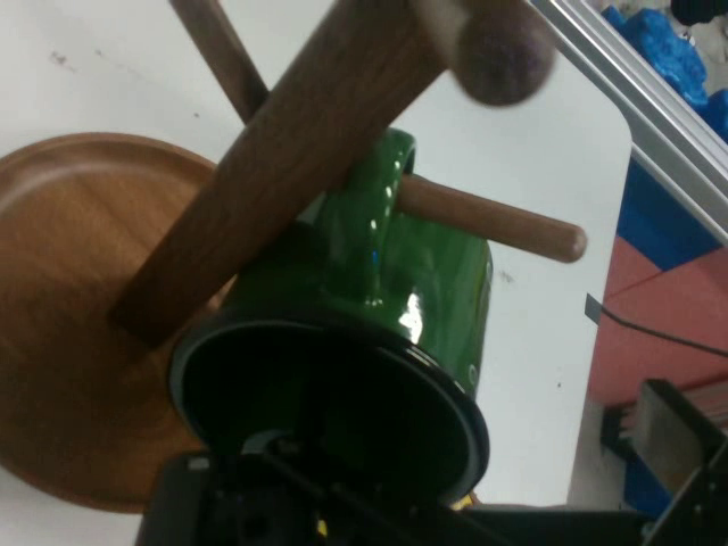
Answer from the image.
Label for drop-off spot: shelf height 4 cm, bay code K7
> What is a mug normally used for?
It is normally used for drinking beverages such as coffee or tea.
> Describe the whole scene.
A green mug with a dark rim hangs by its handle from a peg on a wooden stand with a round base. The stand is on a white tabletop, with dark gripper parts along the bottom of the view. Beyond the table edge there are blue and reddish items and a dark cable.
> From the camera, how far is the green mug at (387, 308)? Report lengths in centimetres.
16.8cm.
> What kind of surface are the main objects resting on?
They are on a smooth white tabletop with a rounded corner.
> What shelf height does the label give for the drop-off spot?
4 cm
